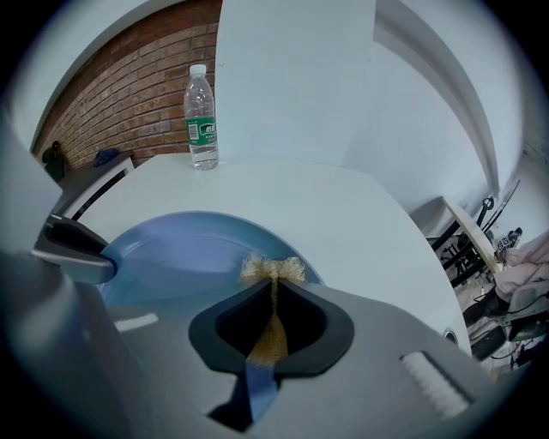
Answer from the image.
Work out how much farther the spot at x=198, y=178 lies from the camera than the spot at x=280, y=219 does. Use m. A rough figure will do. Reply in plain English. Something like 0.06 m.
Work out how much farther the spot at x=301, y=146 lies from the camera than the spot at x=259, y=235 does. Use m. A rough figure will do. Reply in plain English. Something like 0.22 m.
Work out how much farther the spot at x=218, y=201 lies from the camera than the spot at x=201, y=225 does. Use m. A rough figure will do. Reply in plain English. Something like 0.08 m.
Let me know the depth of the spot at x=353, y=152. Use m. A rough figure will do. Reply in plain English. Depth: 0.36 m.
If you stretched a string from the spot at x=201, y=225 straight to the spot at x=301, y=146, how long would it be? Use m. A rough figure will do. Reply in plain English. It's about 0.36 m.
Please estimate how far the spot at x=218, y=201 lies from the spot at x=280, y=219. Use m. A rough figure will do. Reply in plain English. Around 0.11 m, point to point.
